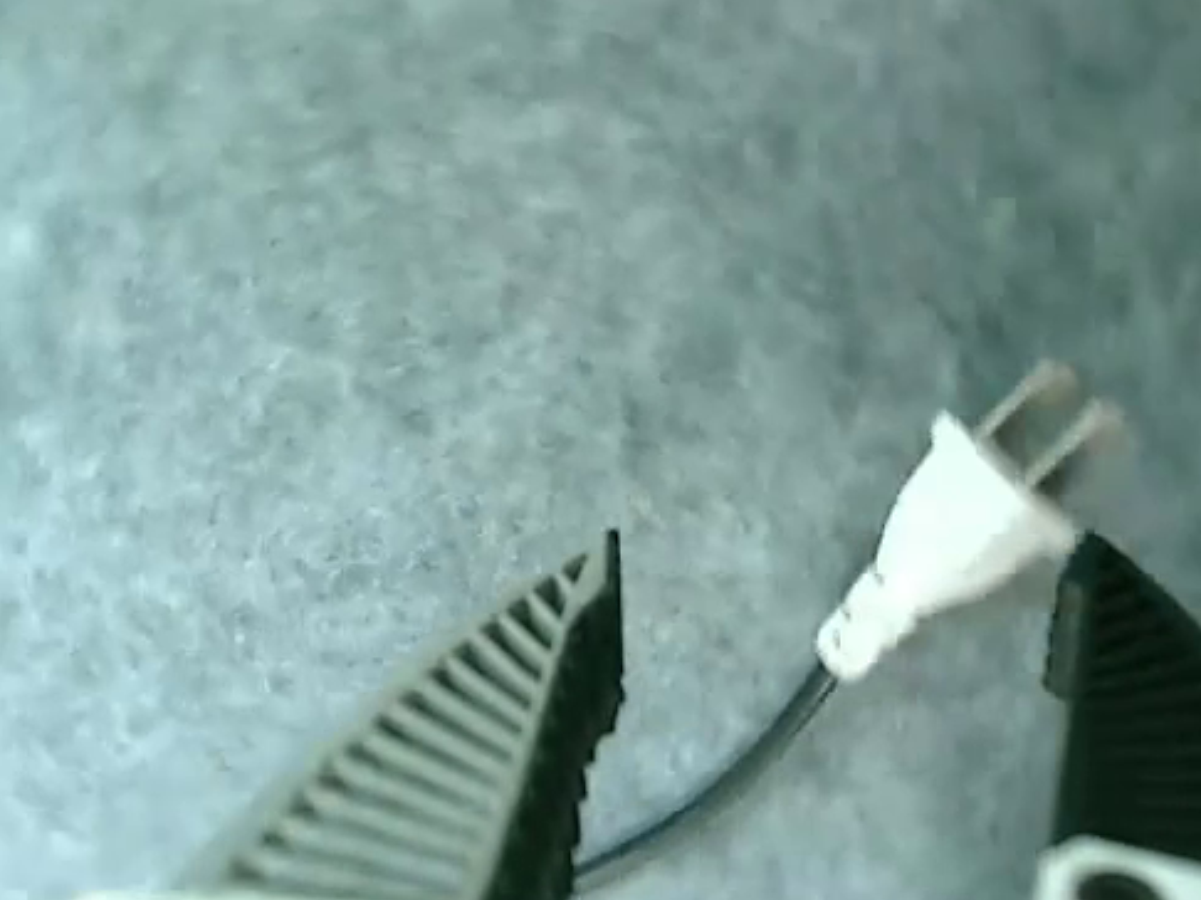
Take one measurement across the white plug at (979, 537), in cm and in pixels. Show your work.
Physical span: about 2.1 cm
Opposite edges: (900, 494), (1030, 566)
Span in pixels = sqrt((1030 - 900)^2 + (566 - 494)^2) = 149 px
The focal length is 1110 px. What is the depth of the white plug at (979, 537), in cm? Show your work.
Distance from the camera = focal length * physical span / span in pixels = 1110 * 2.1 / 149 = 15.6 cm
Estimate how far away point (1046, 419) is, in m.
0.163
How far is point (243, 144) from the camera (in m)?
0.166
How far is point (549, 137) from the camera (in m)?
0.162
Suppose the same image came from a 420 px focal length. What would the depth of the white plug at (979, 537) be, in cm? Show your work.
Distance from the camera = focal length * physical span / span in pixels = 420 * 2.1 / 149 = 5.9 cm
